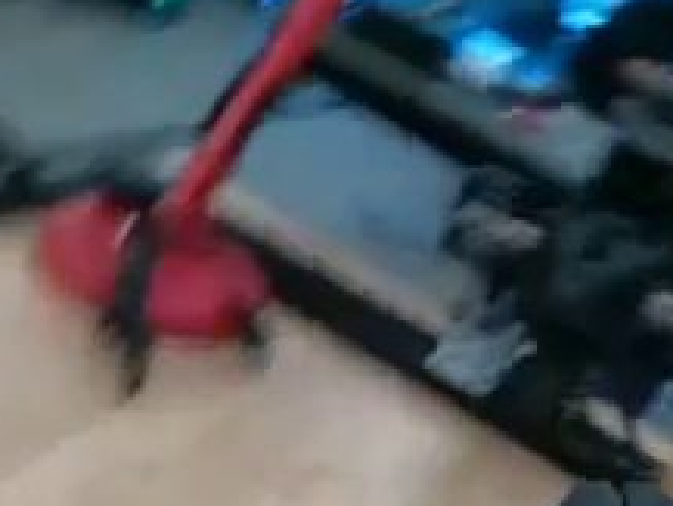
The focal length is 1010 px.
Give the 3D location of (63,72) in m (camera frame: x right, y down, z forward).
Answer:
(-0.995, -0.665, 4.091)

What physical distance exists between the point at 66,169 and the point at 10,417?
0.912ft

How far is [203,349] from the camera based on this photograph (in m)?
0.673

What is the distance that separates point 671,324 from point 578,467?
21.4 centimetres

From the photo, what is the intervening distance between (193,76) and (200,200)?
426.5 cm

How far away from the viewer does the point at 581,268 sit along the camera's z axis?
0.530m

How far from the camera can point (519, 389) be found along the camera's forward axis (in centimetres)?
76.8

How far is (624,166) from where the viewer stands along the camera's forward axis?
56.7cm

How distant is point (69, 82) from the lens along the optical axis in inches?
158.20

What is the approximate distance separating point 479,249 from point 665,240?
11.1 centimetres

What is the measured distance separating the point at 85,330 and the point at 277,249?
24.7 cm

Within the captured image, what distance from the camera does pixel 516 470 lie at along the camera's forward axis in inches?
27.45

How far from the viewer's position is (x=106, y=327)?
615 mm

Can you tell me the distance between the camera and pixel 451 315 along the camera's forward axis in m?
0.882

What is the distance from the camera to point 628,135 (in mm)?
563

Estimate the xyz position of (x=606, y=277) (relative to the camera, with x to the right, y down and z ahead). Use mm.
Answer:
(146, 13, 530)

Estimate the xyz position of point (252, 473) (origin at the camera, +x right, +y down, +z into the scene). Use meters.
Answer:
(-0.044, 0.122, 0.562)

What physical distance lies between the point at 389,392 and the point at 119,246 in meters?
0.210
